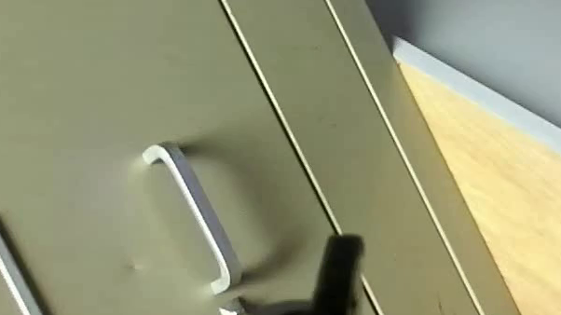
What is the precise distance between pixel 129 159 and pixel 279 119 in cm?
11.1

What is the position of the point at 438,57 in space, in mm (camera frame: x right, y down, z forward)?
(137, -87, 585)

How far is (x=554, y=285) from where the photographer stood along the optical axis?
0.506 meters

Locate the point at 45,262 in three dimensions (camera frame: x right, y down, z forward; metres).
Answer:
(-0.124, 0.057, 0.392)

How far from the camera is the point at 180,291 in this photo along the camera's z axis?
1.369 ft

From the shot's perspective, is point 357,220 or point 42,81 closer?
point 42,81

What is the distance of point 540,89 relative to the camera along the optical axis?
21.83 inches

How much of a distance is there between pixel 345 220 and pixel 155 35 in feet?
0.576

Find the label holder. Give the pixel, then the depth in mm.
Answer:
(25,290), 381 mm

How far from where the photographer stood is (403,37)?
0.608m

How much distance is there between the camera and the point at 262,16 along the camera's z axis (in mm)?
506

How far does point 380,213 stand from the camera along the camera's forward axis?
1.657 ft

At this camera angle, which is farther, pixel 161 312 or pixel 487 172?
pixel 487 172

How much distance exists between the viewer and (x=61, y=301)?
15.29 inches

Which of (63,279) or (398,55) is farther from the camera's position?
(398,55)

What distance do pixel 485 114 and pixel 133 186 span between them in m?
0.259

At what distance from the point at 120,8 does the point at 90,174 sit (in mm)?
107

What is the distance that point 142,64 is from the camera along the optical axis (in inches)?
17.77
